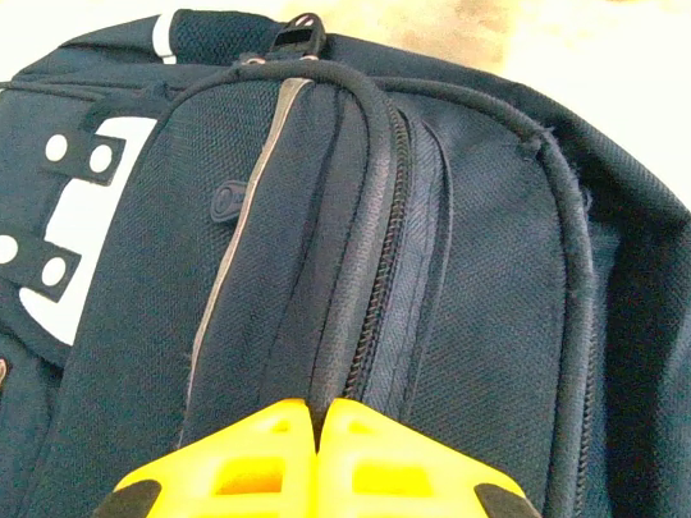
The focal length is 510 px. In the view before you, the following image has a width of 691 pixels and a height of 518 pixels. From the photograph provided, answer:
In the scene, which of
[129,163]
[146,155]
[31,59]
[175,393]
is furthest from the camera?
[31,59]

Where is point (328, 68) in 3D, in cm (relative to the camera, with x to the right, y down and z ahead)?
(-0.5, -5.2, 13.7)

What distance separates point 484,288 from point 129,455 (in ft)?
0.391

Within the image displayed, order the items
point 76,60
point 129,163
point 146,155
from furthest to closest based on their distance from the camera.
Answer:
1. point 76,60
2. point 129,163
3. point 146,155

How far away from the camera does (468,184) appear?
0.416 feet

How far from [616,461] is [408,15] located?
0.287 m

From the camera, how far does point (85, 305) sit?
0.605ft

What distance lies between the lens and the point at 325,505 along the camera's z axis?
60 mm

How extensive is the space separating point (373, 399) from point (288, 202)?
5.2cm

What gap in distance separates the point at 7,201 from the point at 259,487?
9.95 inches

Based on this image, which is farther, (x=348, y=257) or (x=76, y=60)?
(x=76, y=60)

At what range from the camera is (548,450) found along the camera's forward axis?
108mm

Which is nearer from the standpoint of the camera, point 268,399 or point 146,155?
point 268,399

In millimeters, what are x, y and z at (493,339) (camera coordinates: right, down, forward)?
(33, 18, 116)

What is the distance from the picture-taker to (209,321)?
0.419ft

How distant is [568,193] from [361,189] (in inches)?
1.89

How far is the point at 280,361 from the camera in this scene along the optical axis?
0.115 metres

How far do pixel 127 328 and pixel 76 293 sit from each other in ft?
0.235

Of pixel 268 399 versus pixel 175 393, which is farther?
pixel 175 393

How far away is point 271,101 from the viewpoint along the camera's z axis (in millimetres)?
157

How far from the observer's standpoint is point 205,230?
0.157 m

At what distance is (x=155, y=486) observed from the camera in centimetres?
6.2

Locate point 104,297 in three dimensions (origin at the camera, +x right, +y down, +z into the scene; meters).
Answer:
(-0.088, 0.014, 0.178)
